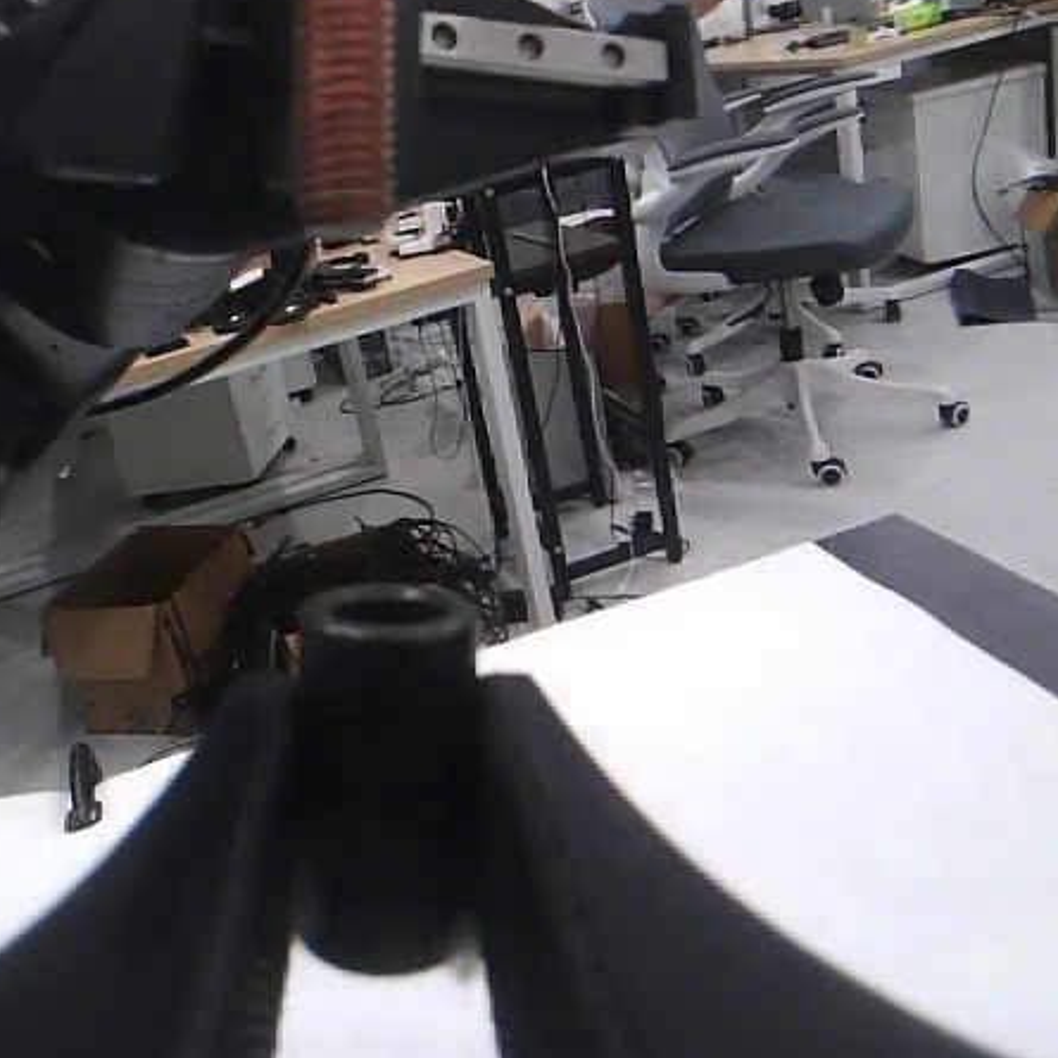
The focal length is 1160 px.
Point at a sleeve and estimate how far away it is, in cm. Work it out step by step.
Pixel: (388, 842)
Opposite edges: (386, 586), (386, 975)
Size in the image = 975 - 586 = 389 px
Physical size ≈ 3.5 cm
Depth = focal length × physical size / size in the image = 1160 × 3.5 / 389 = 10.4 cm
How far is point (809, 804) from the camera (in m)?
0.60
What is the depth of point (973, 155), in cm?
337.8
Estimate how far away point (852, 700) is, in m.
0.67
